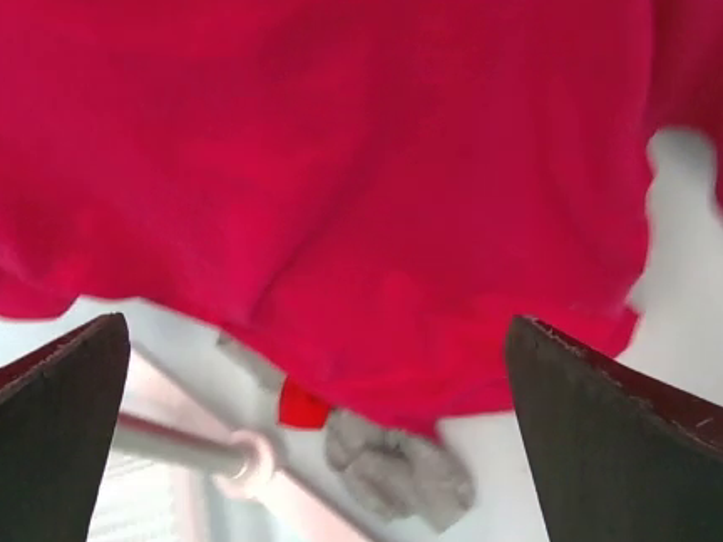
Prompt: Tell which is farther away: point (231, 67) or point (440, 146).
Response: point (440, 146)

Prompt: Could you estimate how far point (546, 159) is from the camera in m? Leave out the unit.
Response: 0.322

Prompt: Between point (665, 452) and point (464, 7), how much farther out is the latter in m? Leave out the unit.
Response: 0.152

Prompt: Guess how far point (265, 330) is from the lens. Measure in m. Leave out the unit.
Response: 0.438

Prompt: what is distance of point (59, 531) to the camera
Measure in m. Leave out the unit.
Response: 0.109

